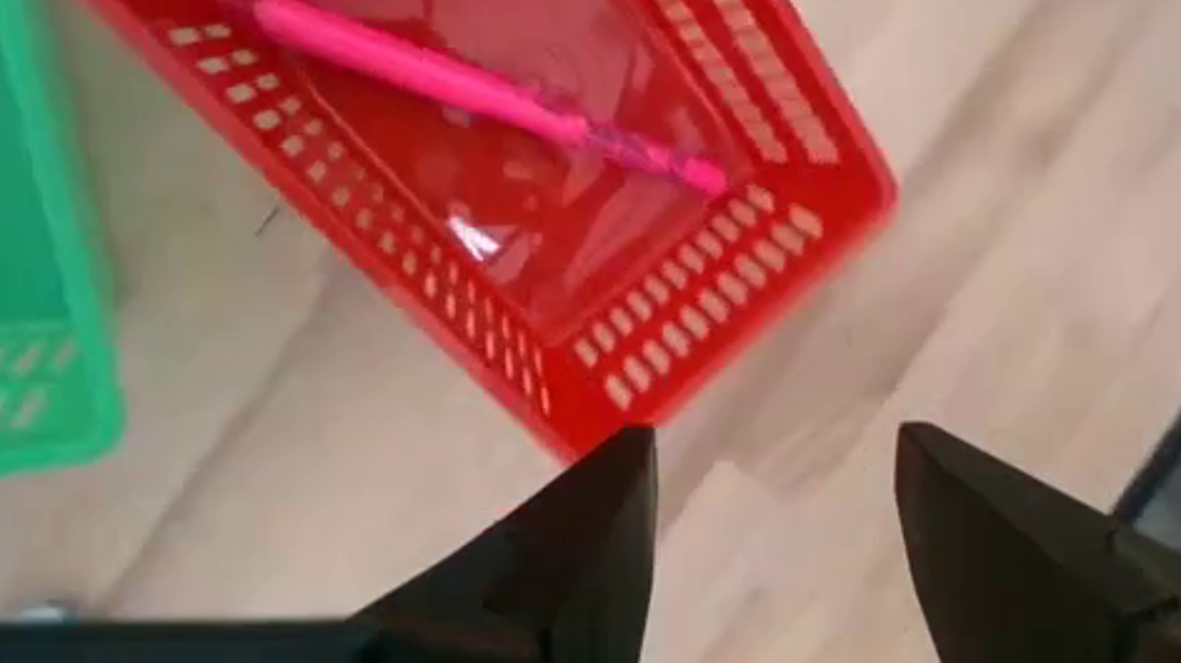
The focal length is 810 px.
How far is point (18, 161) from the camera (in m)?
0.19
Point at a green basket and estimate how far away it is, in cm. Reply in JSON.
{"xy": [11, 389], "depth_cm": 17.6}
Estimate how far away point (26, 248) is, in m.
0.19
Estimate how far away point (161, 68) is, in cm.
14.5
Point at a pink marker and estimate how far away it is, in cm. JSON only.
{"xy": [306, 28], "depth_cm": 18.7}
